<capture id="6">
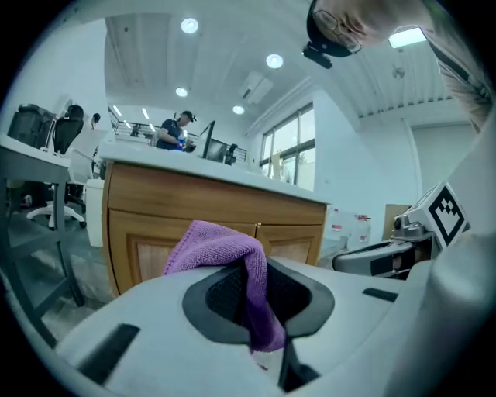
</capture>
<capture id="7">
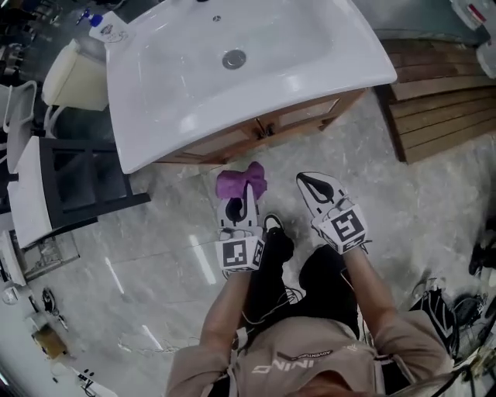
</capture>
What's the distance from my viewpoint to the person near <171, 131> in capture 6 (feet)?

Around 4ft.

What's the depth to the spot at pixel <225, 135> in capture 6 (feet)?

Around 18ft.

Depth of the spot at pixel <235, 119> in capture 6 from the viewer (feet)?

Around 18ft.

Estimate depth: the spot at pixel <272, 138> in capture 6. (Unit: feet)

Around 18ft.

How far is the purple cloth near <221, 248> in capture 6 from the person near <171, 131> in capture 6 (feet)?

Around 6ft.

